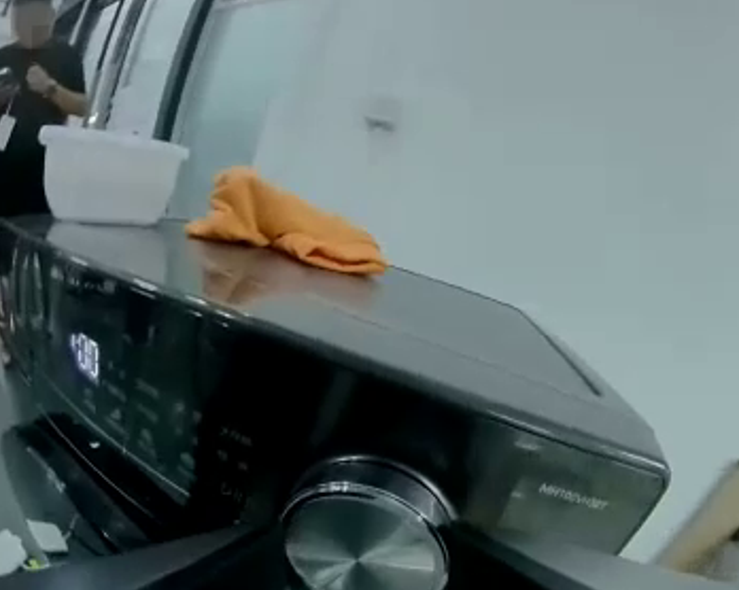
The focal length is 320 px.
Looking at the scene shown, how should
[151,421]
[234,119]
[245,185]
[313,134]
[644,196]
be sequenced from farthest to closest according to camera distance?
[234,119] → [313,134] → [644,196] → [245,185] → [151,421]

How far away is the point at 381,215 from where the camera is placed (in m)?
0.88

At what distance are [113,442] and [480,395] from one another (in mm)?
194

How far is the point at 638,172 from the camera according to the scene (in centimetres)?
64.9

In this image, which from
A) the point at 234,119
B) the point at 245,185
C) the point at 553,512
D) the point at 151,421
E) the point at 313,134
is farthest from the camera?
the point at 234,119

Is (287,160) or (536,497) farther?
(287,160)

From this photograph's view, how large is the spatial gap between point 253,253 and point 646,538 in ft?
4.29

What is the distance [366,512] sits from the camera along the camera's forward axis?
8.6cm

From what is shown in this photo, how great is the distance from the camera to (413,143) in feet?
2.75

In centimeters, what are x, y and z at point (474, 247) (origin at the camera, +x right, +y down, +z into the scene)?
(26.3, -12.5, 80.3)

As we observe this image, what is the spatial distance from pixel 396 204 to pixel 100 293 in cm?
79.4

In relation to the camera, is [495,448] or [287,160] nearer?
[495,448]

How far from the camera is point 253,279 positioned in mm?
175

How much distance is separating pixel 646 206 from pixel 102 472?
1032mm

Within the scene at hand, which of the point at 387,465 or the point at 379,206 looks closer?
the point at 387,465

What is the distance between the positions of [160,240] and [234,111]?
4.739 ft

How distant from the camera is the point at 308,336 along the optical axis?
0.364ft

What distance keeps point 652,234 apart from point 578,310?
0.880ft

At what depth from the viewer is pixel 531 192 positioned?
0.75 meters

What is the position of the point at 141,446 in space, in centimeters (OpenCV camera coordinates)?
(-12.0, 7.3, 13.2)

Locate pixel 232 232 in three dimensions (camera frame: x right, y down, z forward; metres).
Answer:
(-0.143, -0.069, 0.329)

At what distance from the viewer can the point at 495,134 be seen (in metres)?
0.77

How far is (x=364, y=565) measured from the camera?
0.08 m
